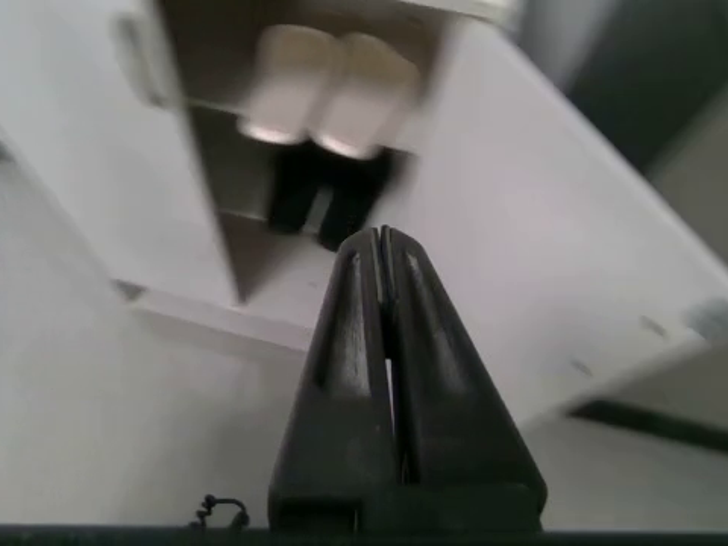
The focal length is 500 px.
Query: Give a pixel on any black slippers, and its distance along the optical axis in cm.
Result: column 323, row 191, 82.3cm
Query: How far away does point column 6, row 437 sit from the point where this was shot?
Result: Estimated at 100.5cm.
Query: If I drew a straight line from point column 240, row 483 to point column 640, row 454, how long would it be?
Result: I'd say 83.8cm.
